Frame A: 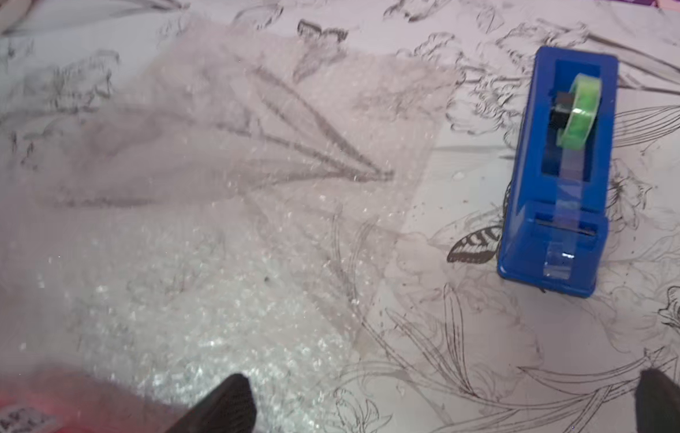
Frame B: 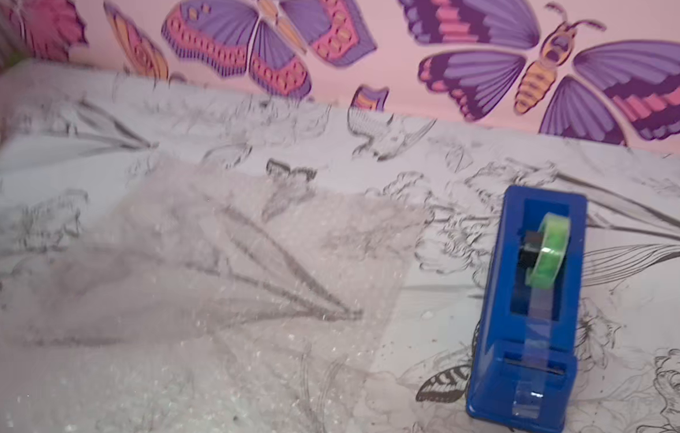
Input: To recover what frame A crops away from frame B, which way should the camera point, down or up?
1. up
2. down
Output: 1.
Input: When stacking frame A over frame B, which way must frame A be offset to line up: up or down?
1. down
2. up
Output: 1.
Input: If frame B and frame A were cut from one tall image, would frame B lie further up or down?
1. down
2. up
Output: 2.
